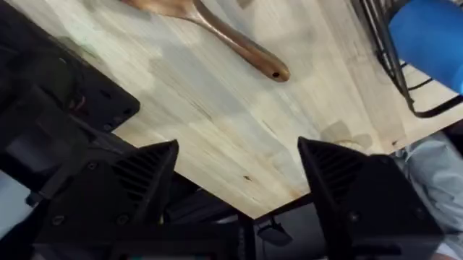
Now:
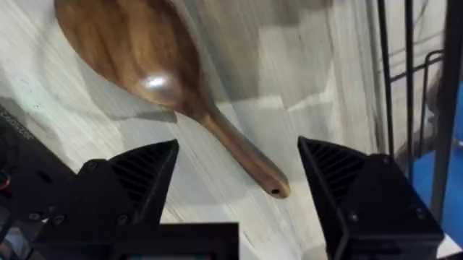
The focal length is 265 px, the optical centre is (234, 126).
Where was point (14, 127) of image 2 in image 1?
[75, 58]
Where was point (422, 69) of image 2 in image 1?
out of view
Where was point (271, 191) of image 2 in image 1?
[272, 75]
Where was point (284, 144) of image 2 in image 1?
[273, 31]
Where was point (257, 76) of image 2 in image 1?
out of view
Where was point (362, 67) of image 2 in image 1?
out of view
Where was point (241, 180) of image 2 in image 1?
[247, 73]
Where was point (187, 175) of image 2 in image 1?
[204, 76]
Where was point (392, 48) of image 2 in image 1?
out of view
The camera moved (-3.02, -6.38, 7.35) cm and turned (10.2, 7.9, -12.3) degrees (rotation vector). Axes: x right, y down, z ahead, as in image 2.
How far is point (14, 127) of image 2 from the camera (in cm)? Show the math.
Same point in image 1: (75, 58)
Lens distortion: small
Without the rotation = (75, 58) rotated by (-10.2, -7.9, 12.3) degrees = (44, 65)
Shift in y = 65 − 127 = -62 px
Pixels from centre = 65 − 126 = -61 px
Depth = (focal length × move down − pixels from centre × move ahead) ÷ shift = (265 × (-6.38) − (-61) × 7.35) ÷ (-62) = (-1690.7 − (-448.35)) ÷ (-62) = -1242.35 ÷ (-62) = 20.0 cm
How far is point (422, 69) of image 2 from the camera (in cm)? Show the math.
Same point in image 1: out of view, so can't triangulate
Depth by eye ≈ 22.6 cm
